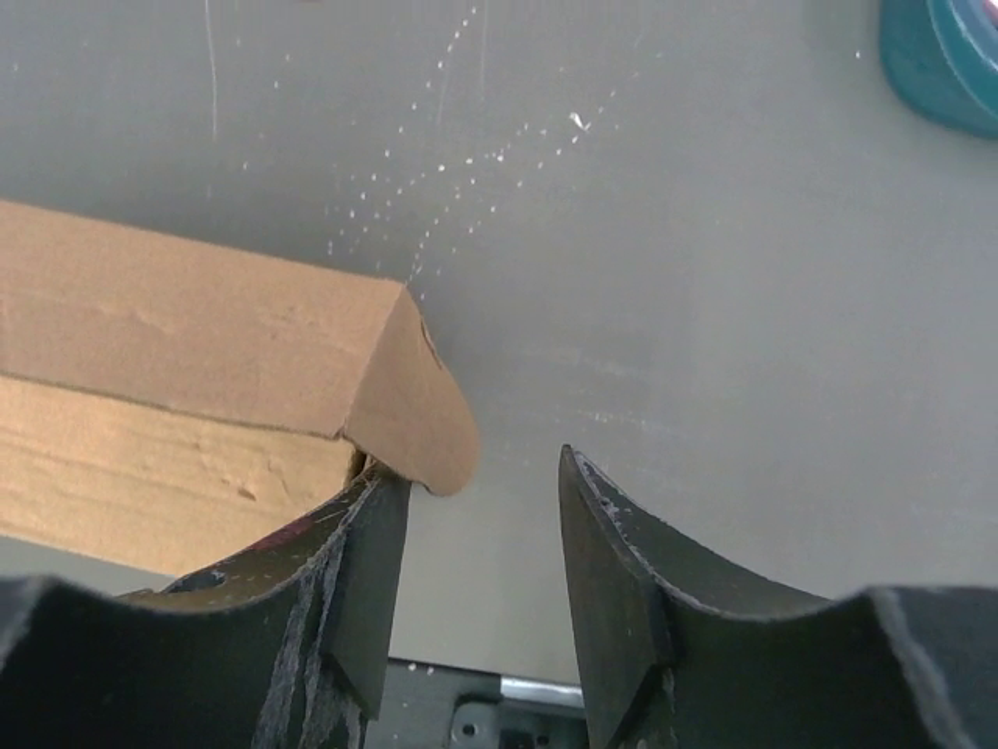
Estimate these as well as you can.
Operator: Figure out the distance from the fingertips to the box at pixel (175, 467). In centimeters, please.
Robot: 7.5 centimeters.
